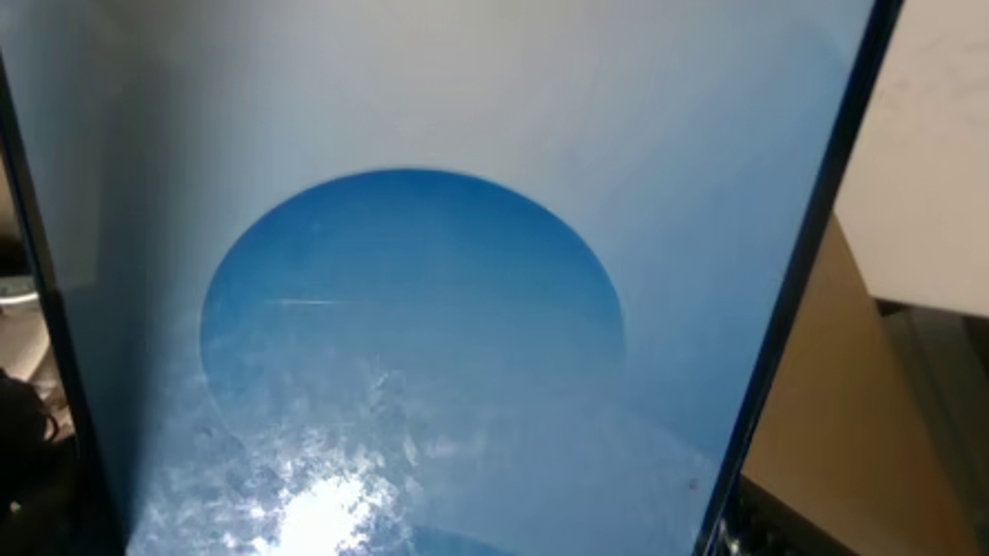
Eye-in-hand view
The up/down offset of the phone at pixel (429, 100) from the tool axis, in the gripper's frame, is six centimetres up.
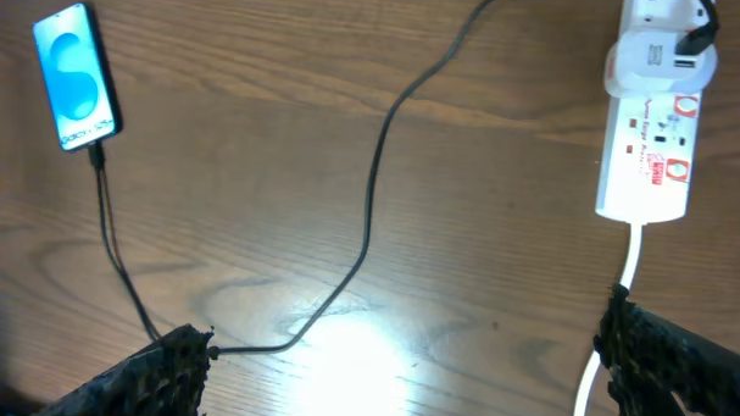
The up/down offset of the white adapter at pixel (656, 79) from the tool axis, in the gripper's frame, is three centimetres up.
